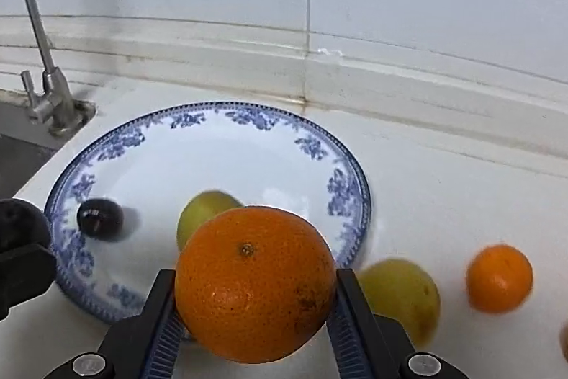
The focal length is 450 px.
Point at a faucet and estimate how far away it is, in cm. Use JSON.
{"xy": [54, 109], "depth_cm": 38.0}
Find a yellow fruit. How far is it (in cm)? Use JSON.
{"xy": [398, 288], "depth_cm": 19.0}
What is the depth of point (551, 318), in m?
0.210
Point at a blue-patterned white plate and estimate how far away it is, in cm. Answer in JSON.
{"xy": [262, 155], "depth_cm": 33.0}
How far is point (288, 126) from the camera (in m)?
0.346
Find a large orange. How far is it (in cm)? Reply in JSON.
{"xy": [254, 272], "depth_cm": 9.7}
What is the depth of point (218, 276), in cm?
9.8
